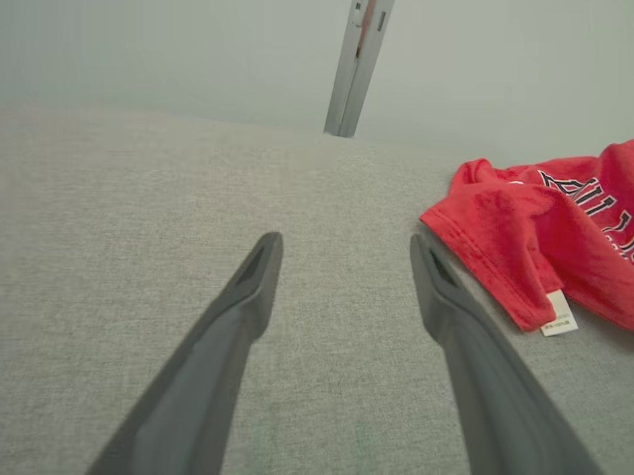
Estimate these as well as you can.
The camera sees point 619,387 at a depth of 21.7 cm.
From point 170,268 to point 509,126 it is 87.3 cm.
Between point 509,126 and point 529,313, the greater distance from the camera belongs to point 509,126.
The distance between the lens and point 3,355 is 16.0 cm.
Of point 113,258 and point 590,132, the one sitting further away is point 590,132.
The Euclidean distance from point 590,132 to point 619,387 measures 90.3 cm.
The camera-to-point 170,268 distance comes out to 21.3 cm.
